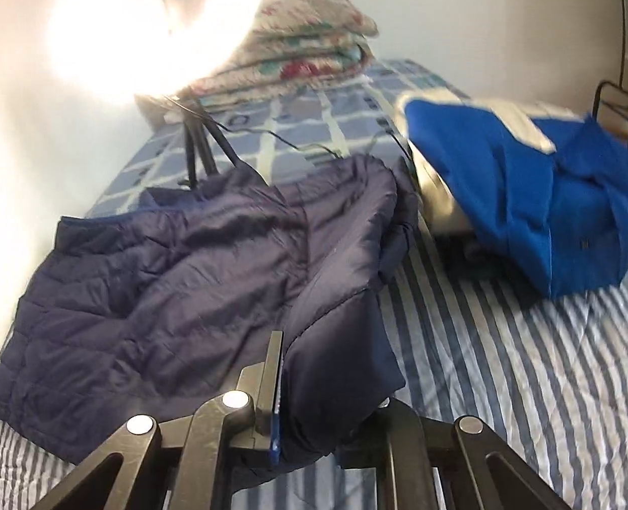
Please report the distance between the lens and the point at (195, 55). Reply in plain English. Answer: In this image, the depth of the point at (195, 55) is roughly 35.7 cm.
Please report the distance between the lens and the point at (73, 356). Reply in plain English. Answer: In this image, the depth of the point at (73, 356) is roughly 24.9 cm.
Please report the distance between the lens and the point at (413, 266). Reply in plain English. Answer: In this image, the depth of the point at (413, 266) is roughly 30.3 cm.
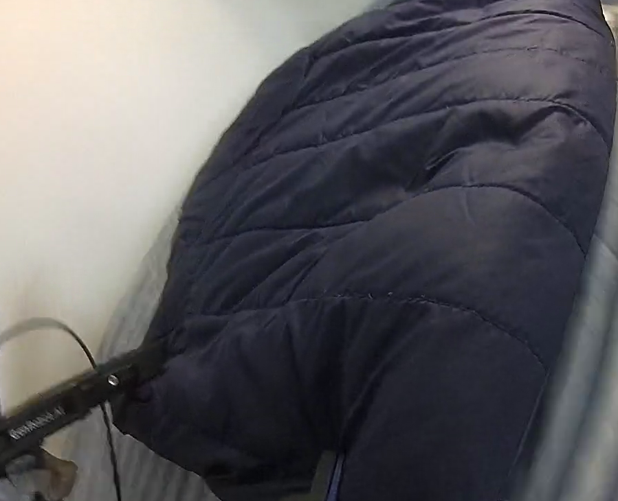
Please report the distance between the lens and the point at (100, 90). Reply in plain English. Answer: In this image, the depth of the point at (100, 90) is roughly 41.5 cm.
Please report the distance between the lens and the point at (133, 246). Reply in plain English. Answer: In this image, the depth of the point at (133, 246) is roughly 46.3 cm.
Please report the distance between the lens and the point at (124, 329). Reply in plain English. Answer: In this image, the depth of the point at (124, 329) is roughly 42.3 cm.
